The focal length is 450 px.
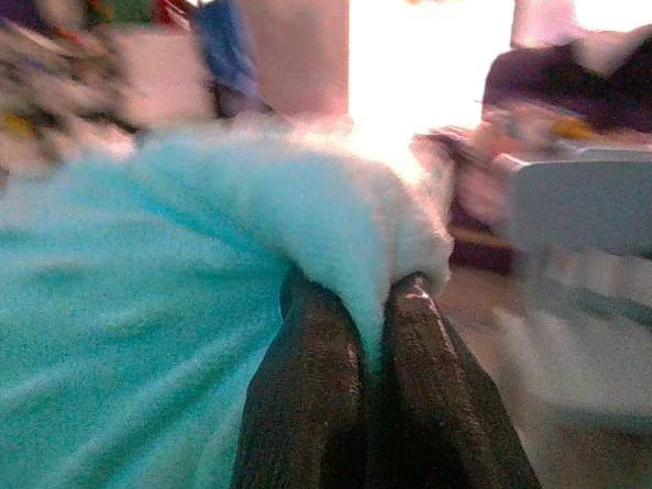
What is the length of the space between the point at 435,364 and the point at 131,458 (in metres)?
0.058

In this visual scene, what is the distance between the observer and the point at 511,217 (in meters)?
0.910

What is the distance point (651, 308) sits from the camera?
3.354 ft

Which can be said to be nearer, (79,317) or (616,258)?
(79,317)

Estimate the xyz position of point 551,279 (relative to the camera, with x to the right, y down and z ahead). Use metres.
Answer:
(0.490, 0.076, 0.981)

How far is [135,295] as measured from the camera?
10.4 centimetres

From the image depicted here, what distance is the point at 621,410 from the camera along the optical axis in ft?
2.603

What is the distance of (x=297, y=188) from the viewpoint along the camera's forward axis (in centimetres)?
8.6

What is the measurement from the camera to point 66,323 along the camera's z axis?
9.8 centimetres

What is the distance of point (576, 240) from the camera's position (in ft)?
3.017

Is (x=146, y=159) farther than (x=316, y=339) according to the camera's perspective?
Yes

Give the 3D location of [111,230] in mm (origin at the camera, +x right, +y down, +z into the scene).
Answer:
(-52, -3, 107)

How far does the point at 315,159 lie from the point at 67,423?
6.9 centimetres

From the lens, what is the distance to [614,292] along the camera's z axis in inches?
38.19

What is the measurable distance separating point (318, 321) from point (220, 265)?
0.044 metres

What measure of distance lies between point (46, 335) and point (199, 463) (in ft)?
0.149

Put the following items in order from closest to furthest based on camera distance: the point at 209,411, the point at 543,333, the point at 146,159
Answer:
the point at 209,411
the point at 146,159
the point at 543,333

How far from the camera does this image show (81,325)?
0.322 ft

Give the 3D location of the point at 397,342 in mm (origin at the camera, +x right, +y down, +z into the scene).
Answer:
(10, 14, 66)

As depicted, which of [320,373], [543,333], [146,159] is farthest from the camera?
[543,333]

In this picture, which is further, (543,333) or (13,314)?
(543,333)

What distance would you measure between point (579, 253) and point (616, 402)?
298mm

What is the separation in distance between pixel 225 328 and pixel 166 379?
0.052 feet
